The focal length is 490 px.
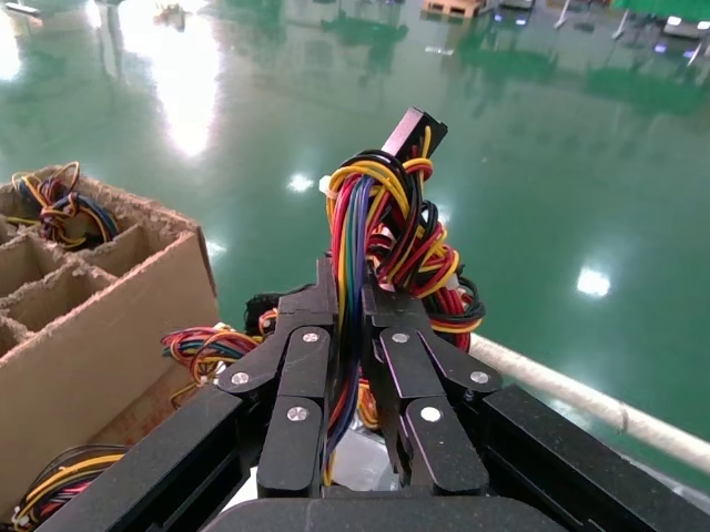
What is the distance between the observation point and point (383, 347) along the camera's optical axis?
0.113 m

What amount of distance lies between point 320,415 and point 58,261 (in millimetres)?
521

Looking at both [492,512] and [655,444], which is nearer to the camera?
[492,512]

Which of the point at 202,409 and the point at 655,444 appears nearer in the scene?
the point at 202,409

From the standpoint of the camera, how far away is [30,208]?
56.0cm

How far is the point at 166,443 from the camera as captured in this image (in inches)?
3.17

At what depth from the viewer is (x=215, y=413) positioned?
0.292ft

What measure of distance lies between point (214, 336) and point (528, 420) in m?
0.308

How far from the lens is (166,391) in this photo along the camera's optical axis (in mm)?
534

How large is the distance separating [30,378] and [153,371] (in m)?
0.138

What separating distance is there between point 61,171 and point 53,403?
12.99 inches

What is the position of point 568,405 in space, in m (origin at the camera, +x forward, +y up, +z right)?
(0.544, -0.152, 0.231)

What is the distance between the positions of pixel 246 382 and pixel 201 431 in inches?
0.63

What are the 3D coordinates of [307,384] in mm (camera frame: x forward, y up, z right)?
(98, -24, -10)

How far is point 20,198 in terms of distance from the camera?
569 millimetres

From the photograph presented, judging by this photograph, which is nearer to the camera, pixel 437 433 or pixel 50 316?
pixel 437 433

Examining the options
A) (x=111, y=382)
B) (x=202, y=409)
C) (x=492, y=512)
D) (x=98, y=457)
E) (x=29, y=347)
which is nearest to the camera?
(x=492, y=512)

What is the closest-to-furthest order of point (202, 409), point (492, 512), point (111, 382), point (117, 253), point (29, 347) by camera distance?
1. point (492, 512)
2. point (202, 409)
3. point (29, 347)
4. point (111, 382)
5. point (117, 253)

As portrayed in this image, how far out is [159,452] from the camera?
3.08 inches

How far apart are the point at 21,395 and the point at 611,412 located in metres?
0.561

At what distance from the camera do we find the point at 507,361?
557mm

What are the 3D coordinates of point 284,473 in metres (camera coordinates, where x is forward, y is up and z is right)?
(0.075, -0.033, -0.011)

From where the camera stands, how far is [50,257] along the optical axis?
0.508 meters
